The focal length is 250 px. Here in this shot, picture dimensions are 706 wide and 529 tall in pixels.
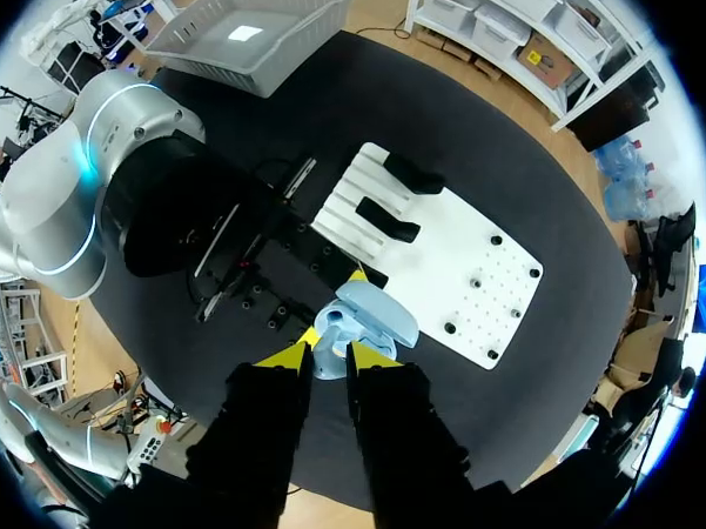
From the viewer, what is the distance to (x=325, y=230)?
273 mm

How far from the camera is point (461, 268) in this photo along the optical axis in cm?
27.3

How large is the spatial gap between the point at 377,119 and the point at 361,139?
39mm

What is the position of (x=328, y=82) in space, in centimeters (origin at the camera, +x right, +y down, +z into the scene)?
(-3.1, -25.4, 28.0)

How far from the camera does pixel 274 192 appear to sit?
13.7cm

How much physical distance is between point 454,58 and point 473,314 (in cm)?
162.4

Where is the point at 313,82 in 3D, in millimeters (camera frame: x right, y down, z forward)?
(-52, -256, 280)

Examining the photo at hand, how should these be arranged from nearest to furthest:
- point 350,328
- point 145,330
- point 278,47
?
point 350,328 → point 278,47 → point 145,330

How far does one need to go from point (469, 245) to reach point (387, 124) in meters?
0.18

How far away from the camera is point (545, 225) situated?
0.920ft

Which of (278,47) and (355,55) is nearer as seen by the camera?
(278,47)

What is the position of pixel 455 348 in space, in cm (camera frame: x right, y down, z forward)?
(12.5, 10.3, 27.4)

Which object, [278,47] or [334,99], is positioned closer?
[278,47]

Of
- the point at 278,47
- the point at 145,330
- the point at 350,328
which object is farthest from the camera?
the point at 145,330

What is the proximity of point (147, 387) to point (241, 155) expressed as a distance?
1.17m

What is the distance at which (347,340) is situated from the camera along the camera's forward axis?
0.429 feet

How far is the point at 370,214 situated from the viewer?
249mm

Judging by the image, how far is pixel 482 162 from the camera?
28.1 cm

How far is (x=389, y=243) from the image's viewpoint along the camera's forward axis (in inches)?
10.71

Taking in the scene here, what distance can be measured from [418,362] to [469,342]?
0.222 ft

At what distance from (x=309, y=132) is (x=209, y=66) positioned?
0.606ft

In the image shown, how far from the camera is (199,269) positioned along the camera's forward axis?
0.13 meters

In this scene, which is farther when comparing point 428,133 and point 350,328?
point 428,133
